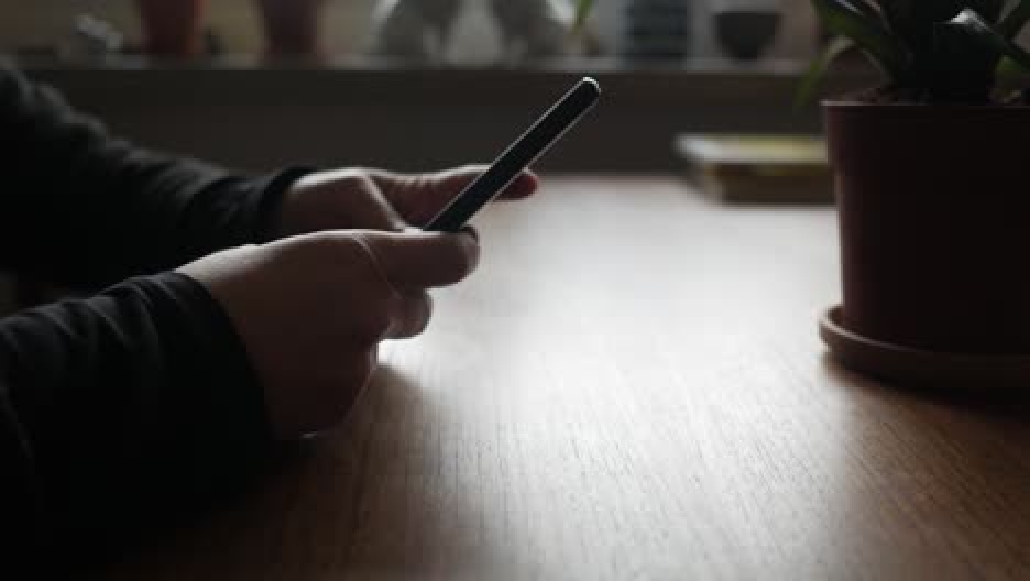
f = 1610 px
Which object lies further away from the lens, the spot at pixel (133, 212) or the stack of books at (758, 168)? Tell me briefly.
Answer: It's the stack of books at (758, 168).
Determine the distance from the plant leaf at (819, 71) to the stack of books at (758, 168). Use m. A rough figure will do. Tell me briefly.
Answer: Around 0.5 m, point to point.
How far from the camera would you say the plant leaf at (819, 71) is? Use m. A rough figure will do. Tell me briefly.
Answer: That's 0.9 m.
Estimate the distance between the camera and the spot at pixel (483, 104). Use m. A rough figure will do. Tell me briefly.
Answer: 1.9 m.
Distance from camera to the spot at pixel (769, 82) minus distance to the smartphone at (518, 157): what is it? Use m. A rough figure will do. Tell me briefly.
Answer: I'd say 1.0 m.
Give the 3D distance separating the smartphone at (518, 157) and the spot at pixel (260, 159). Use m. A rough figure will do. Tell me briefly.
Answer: Around 1.1 m.
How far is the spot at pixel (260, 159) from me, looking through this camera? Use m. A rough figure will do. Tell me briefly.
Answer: That's 1.9 m.
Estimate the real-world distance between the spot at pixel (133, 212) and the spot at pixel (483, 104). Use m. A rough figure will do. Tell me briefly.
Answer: Close to 0.9 m.
